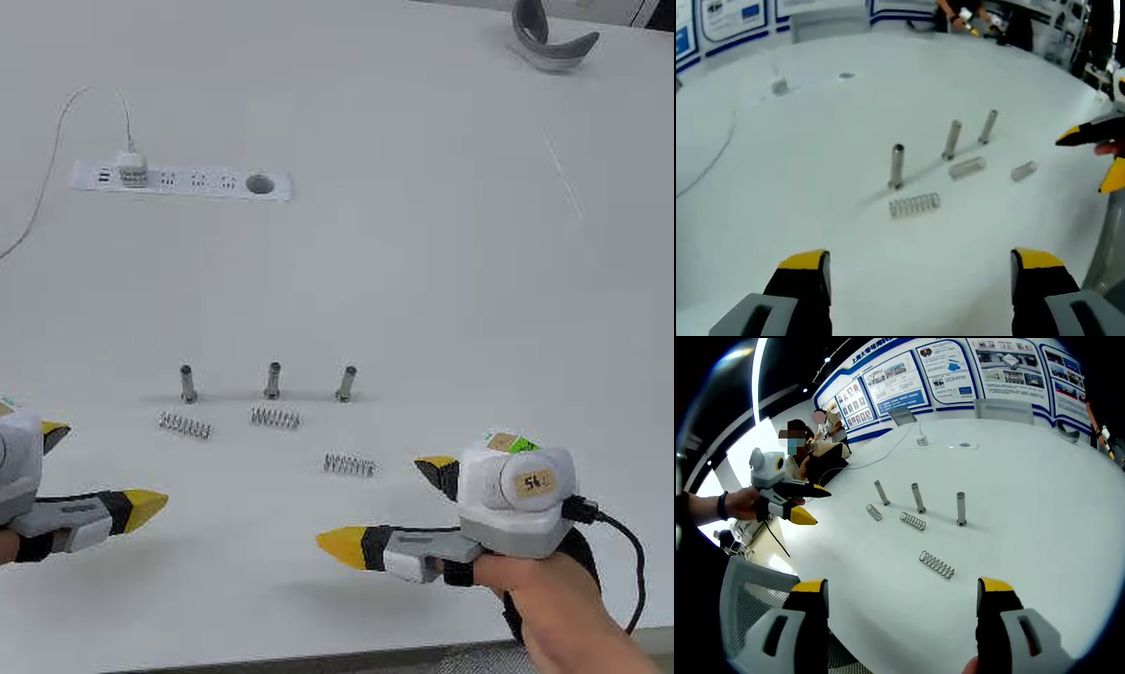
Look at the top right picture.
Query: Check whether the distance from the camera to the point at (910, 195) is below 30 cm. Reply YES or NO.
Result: YES
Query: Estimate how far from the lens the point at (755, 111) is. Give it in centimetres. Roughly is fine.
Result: That's 33 cm.
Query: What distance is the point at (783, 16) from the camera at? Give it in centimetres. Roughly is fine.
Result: Roughly 131 cm from the viewpoint.
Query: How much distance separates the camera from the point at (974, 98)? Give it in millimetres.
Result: Depth: 430 mm.
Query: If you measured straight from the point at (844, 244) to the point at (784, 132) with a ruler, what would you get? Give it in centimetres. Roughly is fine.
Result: roughly 21 cm
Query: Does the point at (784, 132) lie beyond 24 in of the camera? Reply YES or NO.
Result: NO
